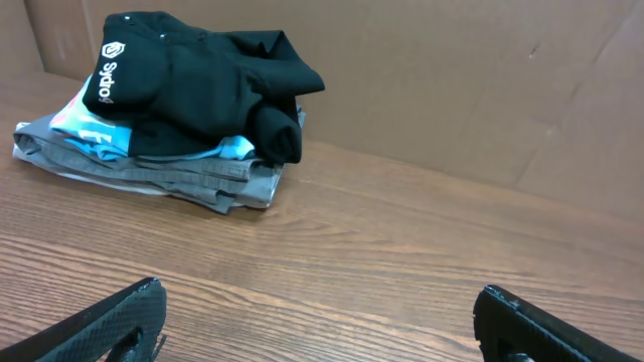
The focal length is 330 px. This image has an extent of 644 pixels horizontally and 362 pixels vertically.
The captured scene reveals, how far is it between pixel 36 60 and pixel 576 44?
910mm

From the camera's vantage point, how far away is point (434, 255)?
1.316 ft

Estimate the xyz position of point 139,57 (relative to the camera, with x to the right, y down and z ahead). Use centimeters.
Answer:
(-17.5, -11.9, 30.9)

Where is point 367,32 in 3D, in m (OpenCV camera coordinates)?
(0.070, -0.235, 0.512)

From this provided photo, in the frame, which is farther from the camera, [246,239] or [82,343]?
[246,239]

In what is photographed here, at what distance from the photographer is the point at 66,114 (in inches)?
12.74

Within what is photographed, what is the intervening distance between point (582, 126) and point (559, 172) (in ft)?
0.306

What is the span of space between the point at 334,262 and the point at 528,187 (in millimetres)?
488

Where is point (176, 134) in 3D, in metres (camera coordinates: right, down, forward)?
(-0.141, -0.046, 0.314)

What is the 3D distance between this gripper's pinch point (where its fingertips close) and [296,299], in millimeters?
218

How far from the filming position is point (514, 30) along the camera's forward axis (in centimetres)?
49.2

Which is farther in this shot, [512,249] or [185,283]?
[512,249]

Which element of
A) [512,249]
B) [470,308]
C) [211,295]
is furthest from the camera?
[512,249]

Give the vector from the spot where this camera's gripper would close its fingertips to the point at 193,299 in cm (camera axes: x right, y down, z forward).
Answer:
(-10.8, 6.5, 17.9)

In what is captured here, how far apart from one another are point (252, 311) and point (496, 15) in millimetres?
523

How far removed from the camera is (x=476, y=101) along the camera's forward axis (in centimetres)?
55.5

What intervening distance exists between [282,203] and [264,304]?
157 millimetres

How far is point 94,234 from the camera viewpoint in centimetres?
30.8

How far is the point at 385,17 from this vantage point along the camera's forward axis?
49.8 cm

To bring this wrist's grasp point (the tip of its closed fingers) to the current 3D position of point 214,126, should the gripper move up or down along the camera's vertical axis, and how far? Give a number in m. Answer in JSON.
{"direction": "up", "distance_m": 0.085}

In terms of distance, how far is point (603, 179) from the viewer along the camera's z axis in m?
0.612

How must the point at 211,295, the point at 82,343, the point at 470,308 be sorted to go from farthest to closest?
the point at 470,308, the point at 211,295, the point at 82,343

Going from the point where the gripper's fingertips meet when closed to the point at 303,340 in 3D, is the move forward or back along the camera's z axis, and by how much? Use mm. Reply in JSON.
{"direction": "forward", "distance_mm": 171}

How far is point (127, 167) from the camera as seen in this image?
0.339m

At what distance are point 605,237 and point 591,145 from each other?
0.164 m

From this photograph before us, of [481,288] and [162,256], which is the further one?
[481,288]

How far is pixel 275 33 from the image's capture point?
43.1 centimetres
